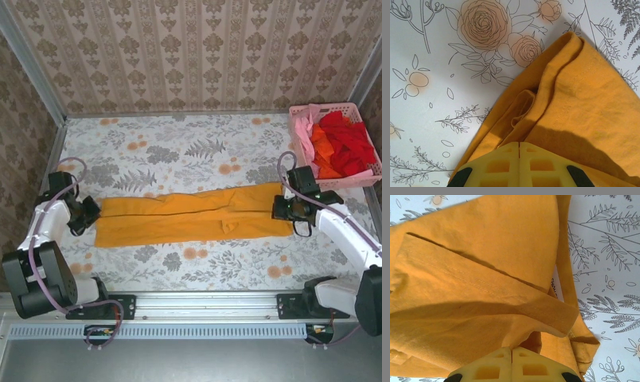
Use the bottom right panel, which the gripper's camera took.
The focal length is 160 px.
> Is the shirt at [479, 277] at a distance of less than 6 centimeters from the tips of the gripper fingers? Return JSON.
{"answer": false}
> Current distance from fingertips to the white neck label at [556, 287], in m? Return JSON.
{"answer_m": 0.09}
